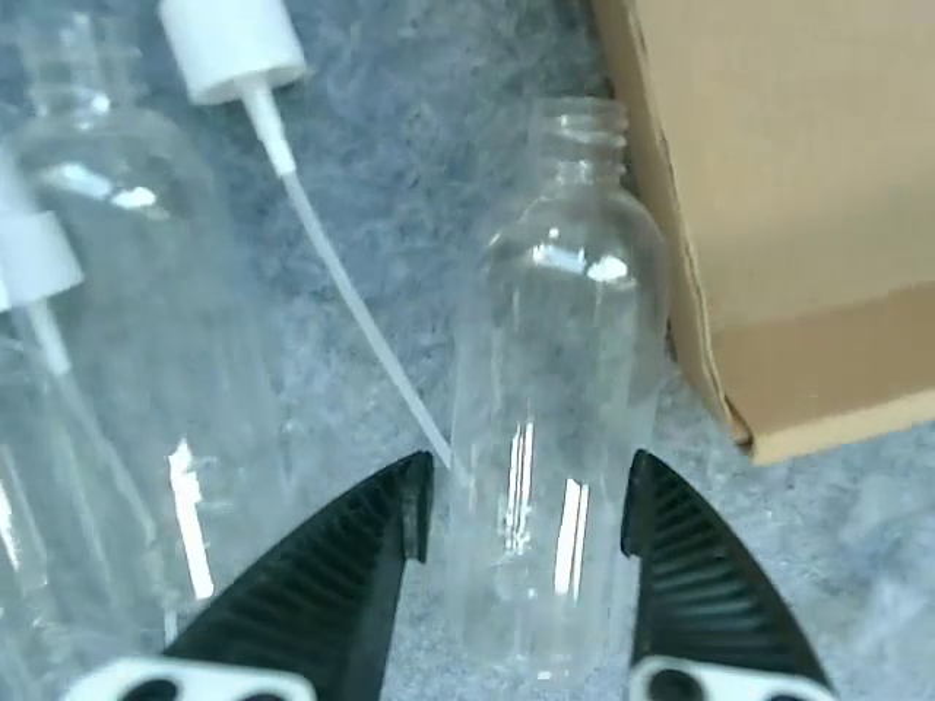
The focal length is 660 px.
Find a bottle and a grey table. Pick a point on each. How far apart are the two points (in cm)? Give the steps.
Bottle: at (561, 367), depth ~ 15.8 cm
Grey table: at (877, 586), depth ~ 17.5 cm
Offset across the image ~ 10.4 cm
Depth offset = 17.5 - 15.8 = 1.7 cm
Distance = sqrt(offset across the image**2 + depth offset**2) = sqrt(10.4**2 + 1.7**2) = 10.5 cm
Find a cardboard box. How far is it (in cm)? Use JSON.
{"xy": [775, 175], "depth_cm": 14.4}
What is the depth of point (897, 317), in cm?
14.3
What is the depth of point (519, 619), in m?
0.18
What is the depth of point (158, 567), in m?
0.17
